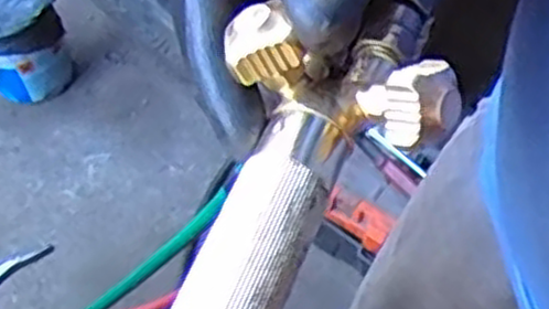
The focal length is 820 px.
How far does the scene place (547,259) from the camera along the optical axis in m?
0.356

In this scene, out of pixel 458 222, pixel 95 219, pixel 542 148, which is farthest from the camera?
pixel 95 219

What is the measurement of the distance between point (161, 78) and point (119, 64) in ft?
0.337

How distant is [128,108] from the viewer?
5.436ft

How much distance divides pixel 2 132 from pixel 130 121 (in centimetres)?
25.2

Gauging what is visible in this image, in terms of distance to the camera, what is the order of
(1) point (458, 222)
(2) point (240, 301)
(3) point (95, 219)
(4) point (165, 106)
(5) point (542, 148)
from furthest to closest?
(4) point (165, 106) → (3) point (95, 219) → (1) point (458, 222) → (5) point (542, 148) → (2) point (240, 301)

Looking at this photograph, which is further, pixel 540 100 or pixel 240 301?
pixel 540 100

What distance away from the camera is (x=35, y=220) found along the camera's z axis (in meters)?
1.476

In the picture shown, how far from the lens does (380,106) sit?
0.788 ft

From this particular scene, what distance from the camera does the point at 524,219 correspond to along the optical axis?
367 millimetres

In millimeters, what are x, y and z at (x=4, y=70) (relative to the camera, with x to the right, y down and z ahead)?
(-526, -165, 1565)

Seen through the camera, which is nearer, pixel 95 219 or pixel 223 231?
pixel 223 231

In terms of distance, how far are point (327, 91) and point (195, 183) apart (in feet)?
4.290

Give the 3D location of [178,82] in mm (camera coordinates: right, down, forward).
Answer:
(-202, -151, 1699)

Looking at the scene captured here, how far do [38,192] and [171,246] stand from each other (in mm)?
924

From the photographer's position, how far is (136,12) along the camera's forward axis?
61.32 inches

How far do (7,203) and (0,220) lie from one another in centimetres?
3.6

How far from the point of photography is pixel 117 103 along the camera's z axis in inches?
65.33

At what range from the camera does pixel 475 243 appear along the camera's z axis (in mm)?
583

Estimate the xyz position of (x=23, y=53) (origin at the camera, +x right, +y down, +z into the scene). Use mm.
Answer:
(-476, -192, 1525)

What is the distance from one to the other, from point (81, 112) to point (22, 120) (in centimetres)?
11.7

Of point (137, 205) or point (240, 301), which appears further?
point (137, 205)

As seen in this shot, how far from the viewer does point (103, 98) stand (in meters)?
1.670
